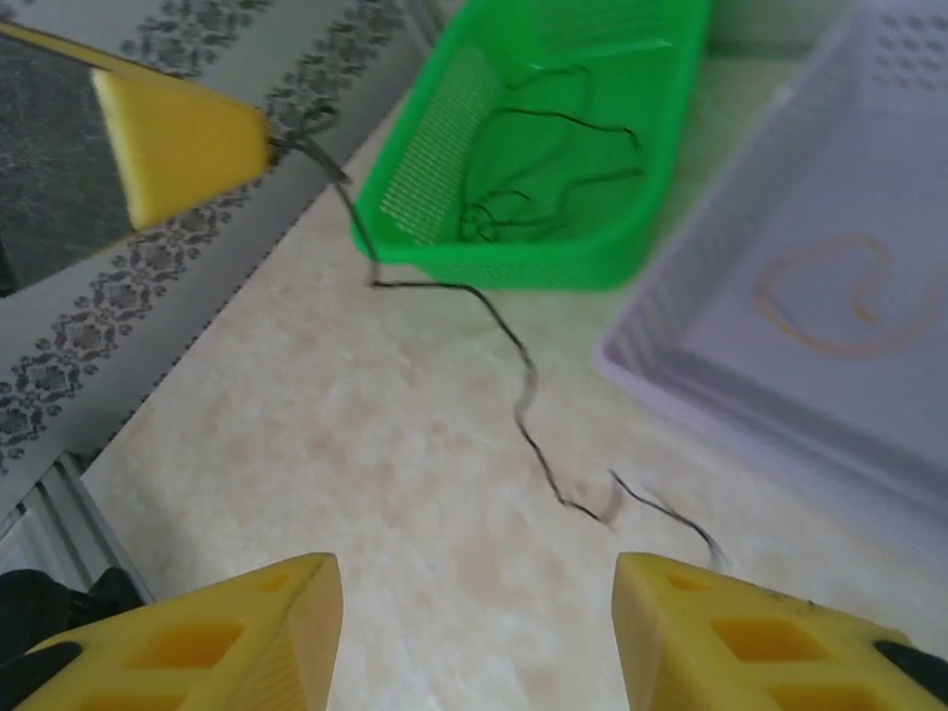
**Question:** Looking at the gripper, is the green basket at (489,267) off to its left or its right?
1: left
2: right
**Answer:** 2

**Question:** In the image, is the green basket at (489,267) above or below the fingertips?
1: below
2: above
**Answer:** 2

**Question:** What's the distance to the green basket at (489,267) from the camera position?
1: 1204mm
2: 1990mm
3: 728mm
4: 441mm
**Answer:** 4

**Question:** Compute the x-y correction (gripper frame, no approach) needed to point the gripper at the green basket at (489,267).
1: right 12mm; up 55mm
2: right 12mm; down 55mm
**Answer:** 2

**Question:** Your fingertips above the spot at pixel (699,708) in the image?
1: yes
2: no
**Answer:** 1

